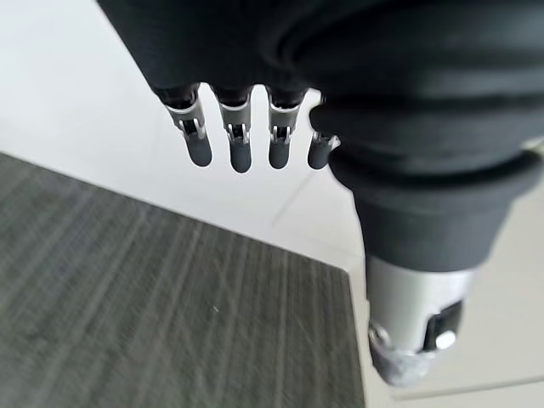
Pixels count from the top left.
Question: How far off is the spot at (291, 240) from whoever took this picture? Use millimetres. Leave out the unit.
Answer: 885

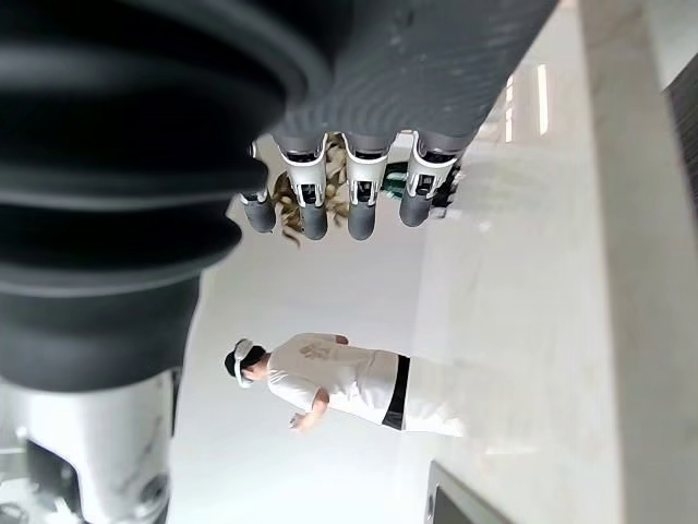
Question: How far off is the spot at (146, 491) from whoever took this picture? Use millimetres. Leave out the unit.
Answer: 77

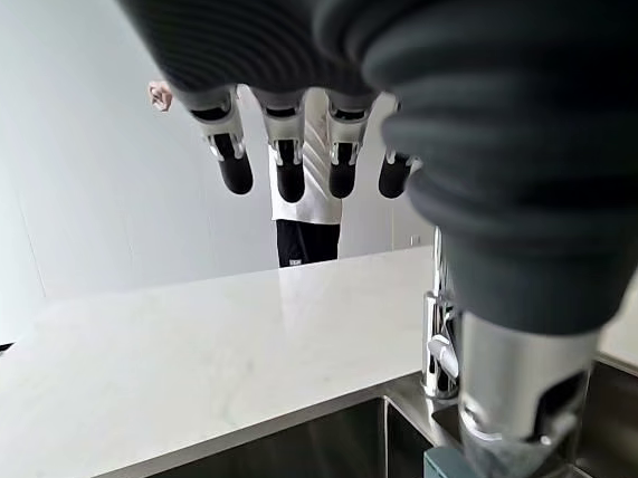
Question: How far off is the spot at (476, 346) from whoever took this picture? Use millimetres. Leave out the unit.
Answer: 63

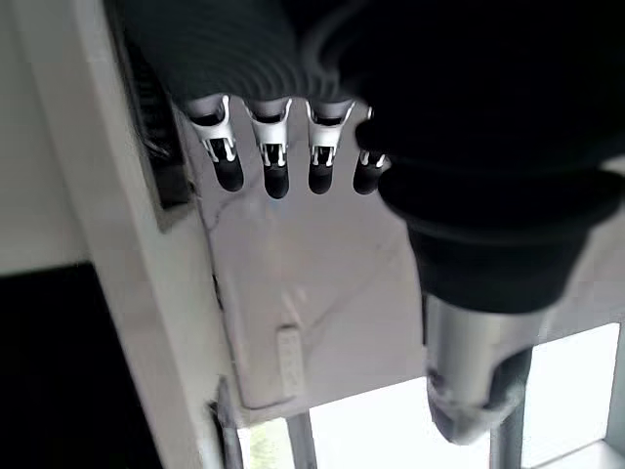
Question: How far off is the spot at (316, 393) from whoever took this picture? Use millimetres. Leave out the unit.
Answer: 942

